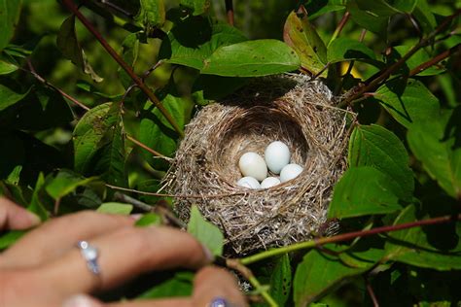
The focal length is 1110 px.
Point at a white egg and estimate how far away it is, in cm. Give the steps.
Position in the image: (276, 156)
Opposite edges: (274, 173), (278, 141)
Span in pixels = √((278 - 274)² + (173 - 141)²) = 32 px
True span ≈ 1.6 cm
Distance from the camera = focal length × true span / span in pixels = 1110 × 1.6 / 32 = 55.5 cm
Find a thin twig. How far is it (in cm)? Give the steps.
Position in the image: (176, 195)
Opposite edges: (106, 186), (245, 194)
Span in pixels = √((245 - 106)² + (194 - 186)²) = 139 px
True span ≈ 5.9 cm
Distance from the camera = focal length × true span / span in pixels = 1110 × 5.9 / 139 = 47.1 cm
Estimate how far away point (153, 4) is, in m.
0.435
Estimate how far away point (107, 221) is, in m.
0.339
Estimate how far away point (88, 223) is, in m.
0.335
